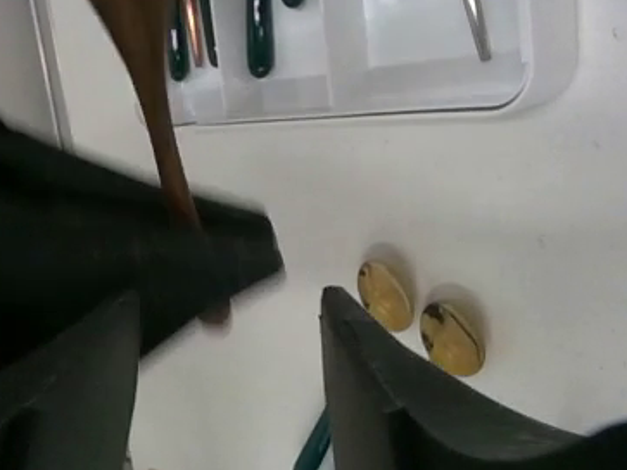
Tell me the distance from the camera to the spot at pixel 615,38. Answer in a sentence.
From the viewpoint of this photo, the spot at pixel 615,38 is 0.275 m away.
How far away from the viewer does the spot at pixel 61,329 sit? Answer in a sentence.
From the lens, the spot at pixel 61,329 is about 0.166 m away.
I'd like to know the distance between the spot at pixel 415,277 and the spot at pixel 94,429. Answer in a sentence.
The segment joining the spot at pixel 415,277 and the spot at pixel 94,429 has a length of 0.282 m.
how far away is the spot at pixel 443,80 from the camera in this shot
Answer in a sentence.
The depth at the spot at pixel 443,80 is 0.325 m.
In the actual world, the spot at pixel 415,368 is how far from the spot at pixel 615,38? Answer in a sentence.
The estimated distance from the spot at pixel 615,38 to the spot at pixel 415,368 is 0.227 m.
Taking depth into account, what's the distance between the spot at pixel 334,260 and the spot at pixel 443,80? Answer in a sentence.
The actual distance between the spot at pixel 334,260 and the spot at pixel 443,80 is close to 0.129 m.
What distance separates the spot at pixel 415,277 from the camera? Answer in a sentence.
The camera sees the spot at pixel 415,277 at a depth of 0.369 m.
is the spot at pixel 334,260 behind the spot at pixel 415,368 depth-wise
yes
